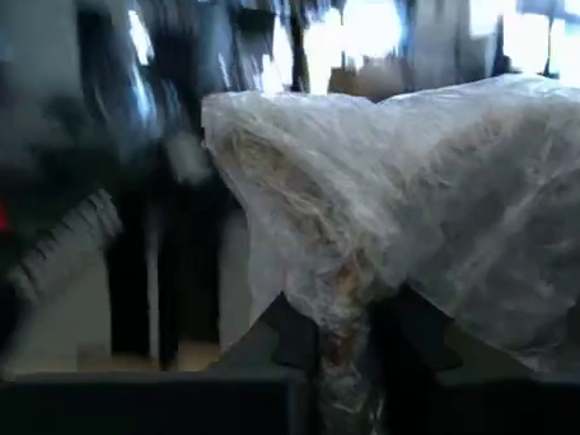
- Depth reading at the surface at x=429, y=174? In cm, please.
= 9.3
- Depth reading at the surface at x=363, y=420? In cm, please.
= 8.0
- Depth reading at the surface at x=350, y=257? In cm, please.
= 8.1
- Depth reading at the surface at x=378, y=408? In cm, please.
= 8.3
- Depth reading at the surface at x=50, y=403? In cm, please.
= 3.5
